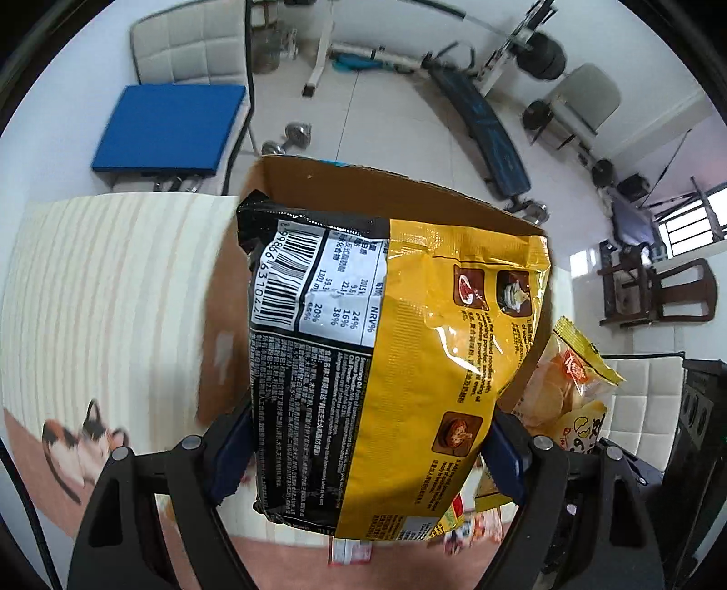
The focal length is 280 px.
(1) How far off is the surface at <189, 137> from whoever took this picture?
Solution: 19.5in
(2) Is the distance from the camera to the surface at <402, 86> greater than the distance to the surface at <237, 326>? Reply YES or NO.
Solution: YES
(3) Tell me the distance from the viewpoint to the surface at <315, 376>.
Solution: 3.0in
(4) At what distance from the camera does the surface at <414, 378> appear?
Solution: 3.0in
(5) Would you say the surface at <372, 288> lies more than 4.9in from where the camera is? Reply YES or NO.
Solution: NO
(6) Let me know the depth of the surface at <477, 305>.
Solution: 3.4in
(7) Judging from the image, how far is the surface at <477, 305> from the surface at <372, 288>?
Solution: 1.4in
